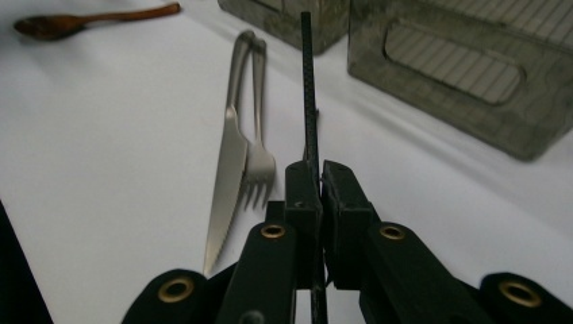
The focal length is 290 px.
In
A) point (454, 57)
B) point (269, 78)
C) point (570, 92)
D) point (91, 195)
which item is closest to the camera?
point (570, 92)

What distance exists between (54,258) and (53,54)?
25.0 cm

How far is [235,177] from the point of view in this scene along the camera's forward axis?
7.77 inches

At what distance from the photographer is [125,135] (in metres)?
0.241

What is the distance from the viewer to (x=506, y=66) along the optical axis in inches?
6.15

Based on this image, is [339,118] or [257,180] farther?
[339,118]

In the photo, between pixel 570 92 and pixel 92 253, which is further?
pixel 92 253

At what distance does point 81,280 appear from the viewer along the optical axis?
0.586 feet

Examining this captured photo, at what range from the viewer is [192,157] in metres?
0.220

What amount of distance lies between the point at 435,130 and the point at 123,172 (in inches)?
9.05

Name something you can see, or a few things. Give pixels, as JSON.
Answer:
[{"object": "black chopstick", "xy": [310, 101]}]

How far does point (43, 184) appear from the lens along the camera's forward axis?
0.225 m

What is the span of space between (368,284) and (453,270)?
0.113m

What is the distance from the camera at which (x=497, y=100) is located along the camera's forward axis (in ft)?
0.557

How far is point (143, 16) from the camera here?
0.334 m

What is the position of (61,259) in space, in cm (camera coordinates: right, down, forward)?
(-14.5, 6.3, 18.8)

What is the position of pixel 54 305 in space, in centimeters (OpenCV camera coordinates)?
(-13.7, 8.5, 17.2)

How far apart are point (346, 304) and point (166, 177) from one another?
147mm
